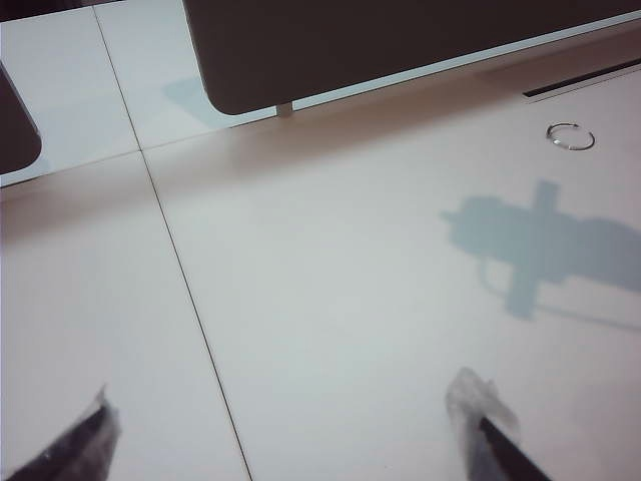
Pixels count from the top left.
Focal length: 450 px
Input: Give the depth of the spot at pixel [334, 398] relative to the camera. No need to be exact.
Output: ~33 centimetres
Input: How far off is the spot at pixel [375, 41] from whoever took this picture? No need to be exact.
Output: ~62 centimetres
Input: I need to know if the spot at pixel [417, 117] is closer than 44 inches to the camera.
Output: yes
